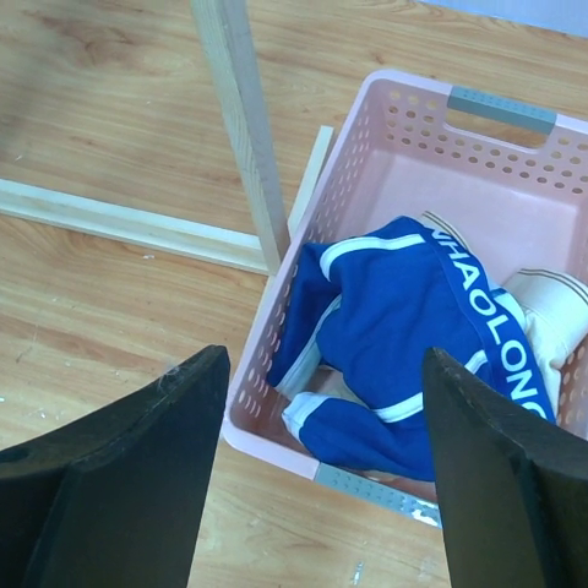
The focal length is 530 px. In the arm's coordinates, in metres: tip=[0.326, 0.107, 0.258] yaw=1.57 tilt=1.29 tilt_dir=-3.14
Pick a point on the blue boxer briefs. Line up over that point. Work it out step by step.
Blue boxer briefs: pixel (407, 332)
Going straight down, the gripper lands at: (335, 443)
Error right in the image ≈ 0.042 m
Error up in the image ≈ 0.063 m
Image right, in the arm's axes = (cos(yaw), sin(yaw)) = (cos(1.57), sin(1.57)) = (0.001, 1.000)
Image up, in the arm's axes = (-sin(yaw), cos(yaw)) = (-1.000, 0.001)
Move = error right * image right + error up * image up = 0.042 * (0.001, 1.000) + 0.063 * (-1.000, 0.001) = (-0.063, 0.042) m
New position = tip + move = (0.326, 0.107) + (-0.063, 0.042) = (0.263, 0.149) m
Distance to move = sqrt((-0.063)^2 + 0.042^2) = 0.076 m
Lined up before moving (within 0.02 m)? 0.076 >= 0.02, so no
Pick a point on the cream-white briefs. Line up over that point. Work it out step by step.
Cream-white briefs: pixel (555, 312)
Going straight down, the gripper lands at: (335, 443)
Error right in the image ≈ 0.137 m
Error up in the image ≈ 0.080 m
Image right, in the arm's axes = (cos(yaw), sin(yaw)) = (cos(1.57), sin(1.57)) = (0.001, 1.000)
Image up, in the arm's axes = (-sin(yaw), cos(yaw)) = (-1.000, 0.001)
Move = error right * image right + error up * image up = 0.137 * (0.001, 1.000) + 0.080 * (-1.000, 0.001) = (-0.080, 0.137) m
New position = tip + move = (0.326, 0.107) + (-0.080, 0.137) = (0.246, 0.244) m
Distance to move = sqrt((-0.080)^2 + 0.137^2) = 0.159 m
Lined up before moving (within 0.02 m)? 0.159 >= 0.02, so no
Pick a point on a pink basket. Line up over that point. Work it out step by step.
Pink basket: pixel (445, 165)
Going straight down, the gripper lands at: (335, 443)
Error right in the image ≈ 0.091 m
Error up in the image ≈ 0.244 m
Image right, in the arm's axes = (cos(yaw), sin(yaw)) = (cos(1.57), sin(1.57)) = (0.001, 1.000)
Image up, in the arm's axes = (-sin(yaw), cos(yaw)) = (-1.000, 0.001)
Move = error right * image right + error up * image up = 0.091 * (0.001, 1.000) + 0.244 * (-1.000, 0.001) = (-0.244, 0.091) m
New position = tip + move = (0.326, 0.107) + (-0.244, 0.091) = (0.082, 0.198) m
Distance to move = sqrt((-0.244)^2 + 0.091^2) = 0.260 m
Lined up before moving (within 0.02 m)? 0.260 >= 0.02, so no
